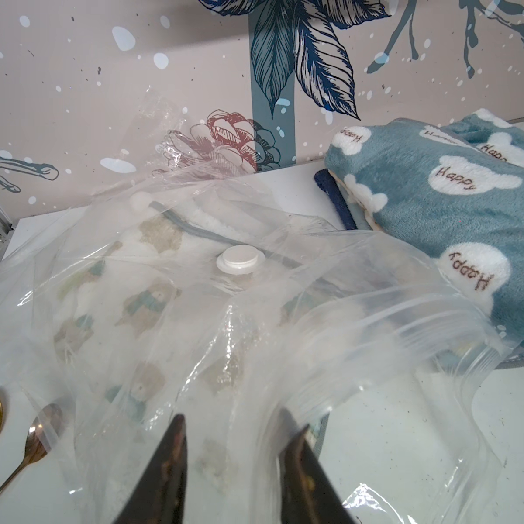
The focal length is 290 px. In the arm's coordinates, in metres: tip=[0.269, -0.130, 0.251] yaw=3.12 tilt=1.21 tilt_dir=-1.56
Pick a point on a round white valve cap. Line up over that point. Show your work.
Round white valve cap: pixel (240, 259)
Going straight down, the gripper lands at: (249, 502)
Error right in the picture ≈ 0.001 m
Error up in the picture ≈ 0.239 m
Picture right, in the arm's axes = (cos(yaw), sin(yaw)) = (cos(3.12), sin(3.12)) = (-1.000, 0.022)
Picture up, in the arm's axes = (-sin(yaw), cos(yaw)) = (-0.022, -1.000)
Move = error right * picture right + error up * picture up = 0.001 * (-1.000, 0.022) + 0.239 * (-0.022, -1.000) = (-0.006, -0.239) m
Target = tip + move = (0.269, -0.130) + (-0.006, -0.239) = (0.263, -0.369) m
Distance to move = sqrt((-0.006)^2 + (-0.239)^2) = 0.239 m
Lined up already (within 0.02 m)? 0.239 >= 0.02, so no
